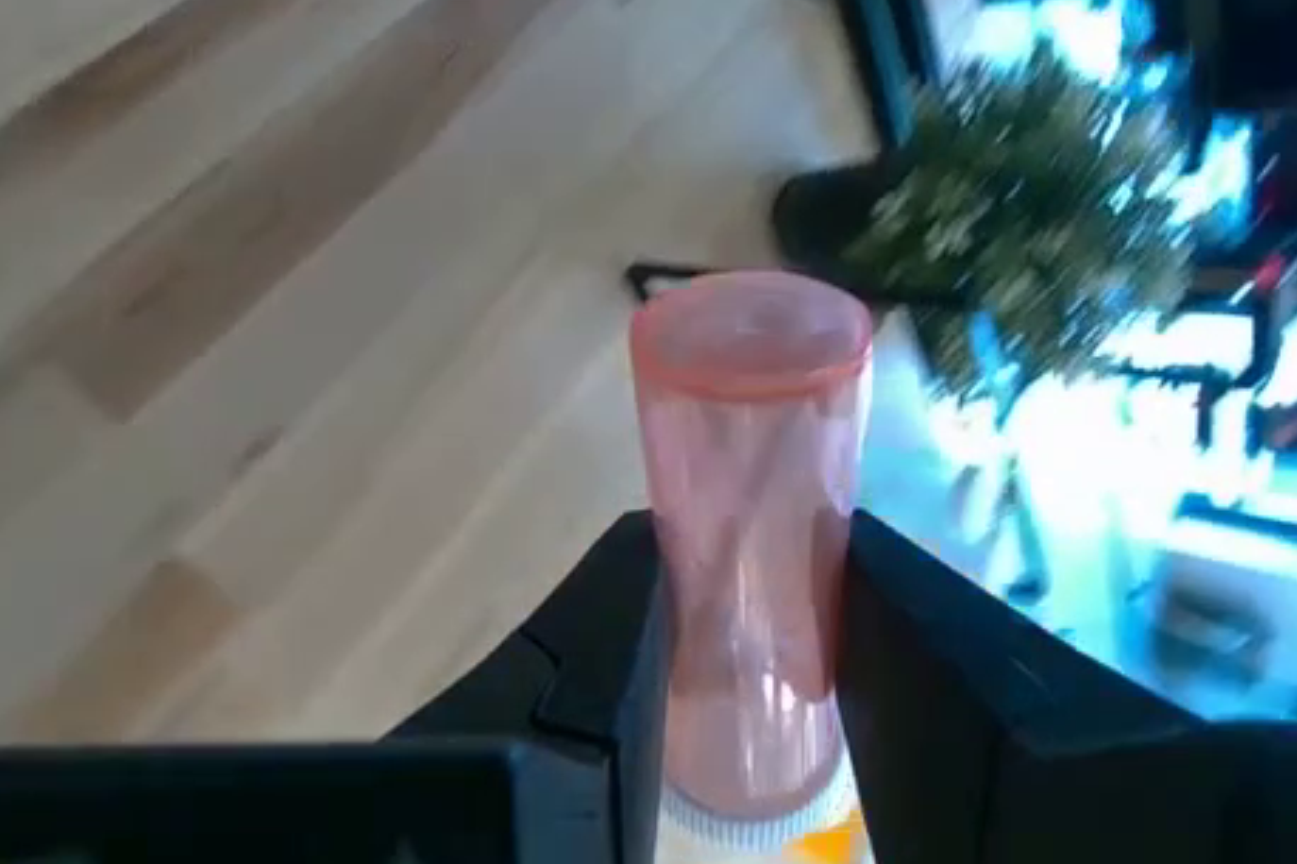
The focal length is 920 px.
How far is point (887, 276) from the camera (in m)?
0.44
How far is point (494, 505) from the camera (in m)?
0.42
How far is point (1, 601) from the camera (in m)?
0.28
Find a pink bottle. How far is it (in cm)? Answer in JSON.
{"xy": [749, 338], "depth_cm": 9.4}
